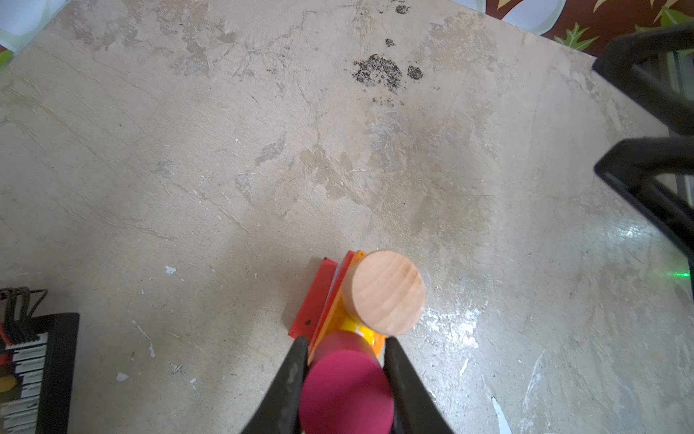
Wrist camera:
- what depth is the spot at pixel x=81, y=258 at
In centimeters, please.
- about 18.9 centimeters
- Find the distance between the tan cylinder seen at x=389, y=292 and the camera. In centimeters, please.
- about 9.2 centimeters
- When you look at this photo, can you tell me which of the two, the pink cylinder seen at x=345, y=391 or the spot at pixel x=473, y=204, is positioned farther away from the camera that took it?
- the spot at pixel x=473, y=204
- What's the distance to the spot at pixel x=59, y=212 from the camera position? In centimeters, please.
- about 19.7 centimeters
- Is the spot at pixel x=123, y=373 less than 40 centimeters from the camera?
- yes
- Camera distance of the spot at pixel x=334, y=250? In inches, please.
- about 8.4 inches
